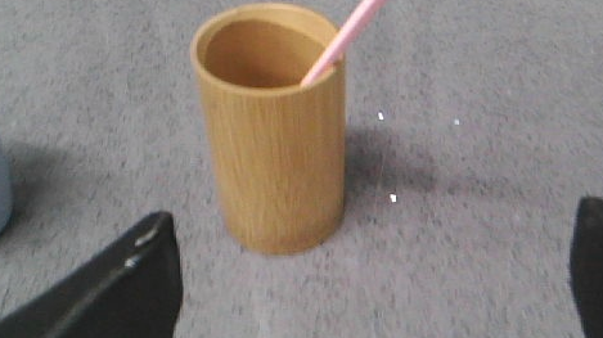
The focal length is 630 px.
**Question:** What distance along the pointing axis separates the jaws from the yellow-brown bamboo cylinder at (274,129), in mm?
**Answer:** 187 millimeters

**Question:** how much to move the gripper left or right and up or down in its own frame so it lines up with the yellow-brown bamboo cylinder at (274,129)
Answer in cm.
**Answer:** 5.2 centimeters left, 6.2 centimeters down

